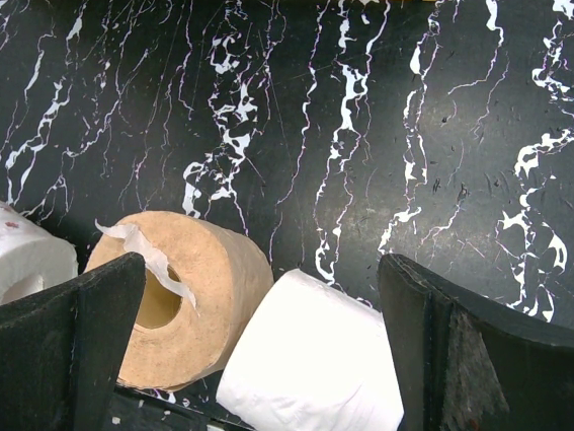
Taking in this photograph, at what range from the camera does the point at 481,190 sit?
1.052ft

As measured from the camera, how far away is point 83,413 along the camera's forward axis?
0.101 m

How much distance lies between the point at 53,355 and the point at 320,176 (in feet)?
0.928

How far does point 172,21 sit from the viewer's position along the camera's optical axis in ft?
1.350

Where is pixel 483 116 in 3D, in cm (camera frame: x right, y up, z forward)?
(16.3, 8.2, 33.0)

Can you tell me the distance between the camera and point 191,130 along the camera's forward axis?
1.261 ft

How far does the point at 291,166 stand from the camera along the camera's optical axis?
0.357m

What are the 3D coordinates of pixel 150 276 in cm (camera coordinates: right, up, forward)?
(-8.9, -4.0, 25.9)

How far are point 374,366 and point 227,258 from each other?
0.106 m

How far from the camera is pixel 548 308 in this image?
296 millimetres

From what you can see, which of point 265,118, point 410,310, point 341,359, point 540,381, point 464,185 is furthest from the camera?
point 265,118

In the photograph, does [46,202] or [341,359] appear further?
[46,202]

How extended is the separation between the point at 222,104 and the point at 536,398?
14.27 inches

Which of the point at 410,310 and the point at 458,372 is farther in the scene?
the point at 410,310

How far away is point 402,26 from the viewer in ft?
1.177

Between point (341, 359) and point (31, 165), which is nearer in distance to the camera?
point (341, 359)

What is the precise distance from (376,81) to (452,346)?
30.7cm

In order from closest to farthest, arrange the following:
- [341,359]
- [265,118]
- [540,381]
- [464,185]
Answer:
[540,381], [341,359], [464,185], [265,118]

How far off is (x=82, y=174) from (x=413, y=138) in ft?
1.060

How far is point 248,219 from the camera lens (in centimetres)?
35.7

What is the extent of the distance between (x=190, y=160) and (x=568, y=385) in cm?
35.8

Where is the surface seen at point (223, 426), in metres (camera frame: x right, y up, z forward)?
(-0.054, -0.178, 0.333)

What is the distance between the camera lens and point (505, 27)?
1.113ft
